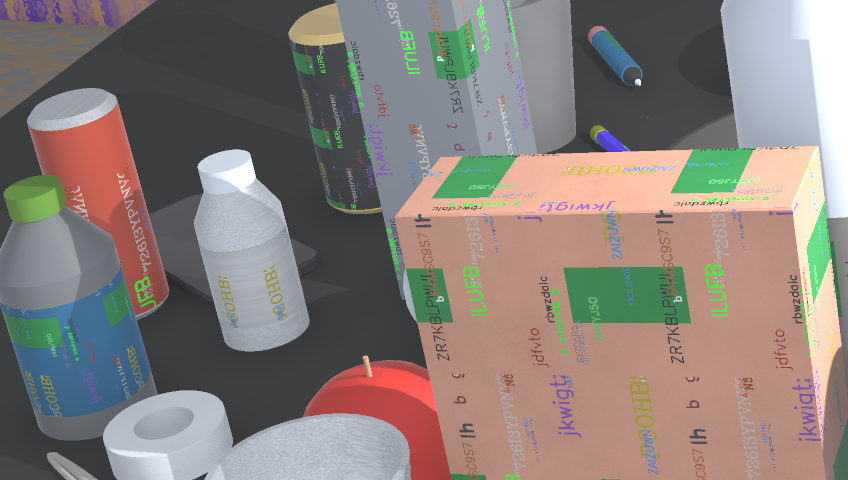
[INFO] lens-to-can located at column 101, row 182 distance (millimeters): 1166
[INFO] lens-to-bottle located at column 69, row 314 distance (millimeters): 1057
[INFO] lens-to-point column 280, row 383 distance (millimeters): 1103
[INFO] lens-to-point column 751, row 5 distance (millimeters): 797
